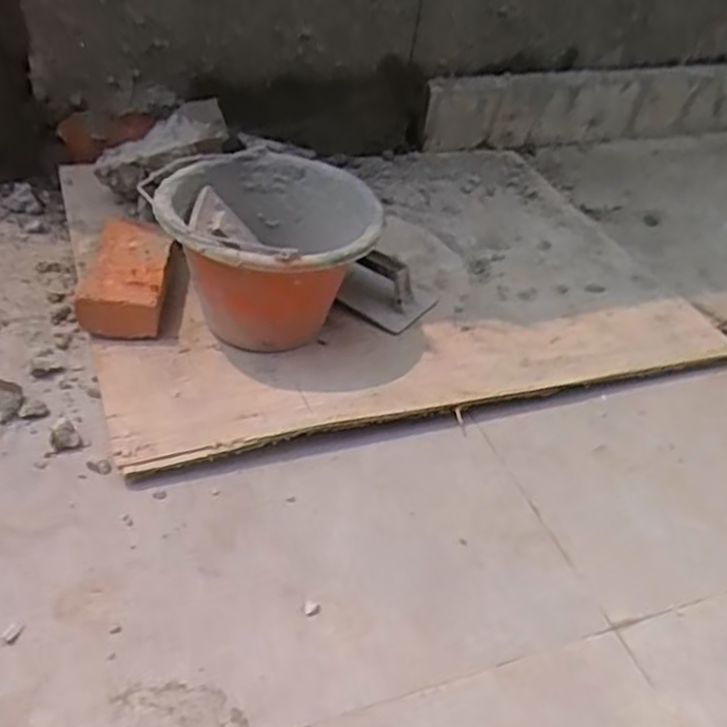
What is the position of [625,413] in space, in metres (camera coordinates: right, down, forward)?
(0.318, 0.061, 0.915)

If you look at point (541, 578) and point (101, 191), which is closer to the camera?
point (541, 578)

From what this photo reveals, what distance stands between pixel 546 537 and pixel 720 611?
17.2 cm

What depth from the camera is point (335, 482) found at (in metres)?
0.77

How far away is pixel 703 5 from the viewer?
4.760 feet

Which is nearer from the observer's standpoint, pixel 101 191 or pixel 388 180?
pixel 101 191

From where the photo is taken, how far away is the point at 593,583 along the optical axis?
722 mm

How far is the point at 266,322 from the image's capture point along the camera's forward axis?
2.913ft

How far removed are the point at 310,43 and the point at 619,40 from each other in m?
0.61

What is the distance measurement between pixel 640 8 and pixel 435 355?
2.952 feet

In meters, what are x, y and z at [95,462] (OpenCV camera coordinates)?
(-0.276, 0.101, 0.752)

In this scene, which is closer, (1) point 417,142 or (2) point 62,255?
(2) point 62,255

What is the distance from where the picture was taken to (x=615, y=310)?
3.501 feet

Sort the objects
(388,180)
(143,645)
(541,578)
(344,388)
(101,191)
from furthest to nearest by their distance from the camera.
1. (388,180)
2. (101,191)
3. (344,388)
4. (541,578)
5. (143,645)

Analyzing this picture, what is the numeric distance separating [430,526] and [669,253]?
70.7 cm

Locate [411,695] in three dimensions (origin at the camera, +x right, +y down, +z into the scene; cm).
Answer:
(4.0, 27.9, 61.4)

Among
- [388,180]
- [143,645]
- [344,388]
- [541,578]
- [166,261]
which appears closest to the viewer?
[143,645]

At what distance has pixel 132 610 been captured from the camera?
64.2 cm

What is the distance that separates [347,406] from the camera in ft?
2.71

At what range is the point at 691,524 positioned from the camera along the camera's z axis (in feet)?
2.61

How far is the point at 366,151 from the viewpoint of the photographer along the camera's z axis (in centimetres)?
134.0

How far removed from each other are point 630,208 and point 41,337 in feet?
3.21

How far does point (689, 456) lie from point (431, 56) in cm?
82.3
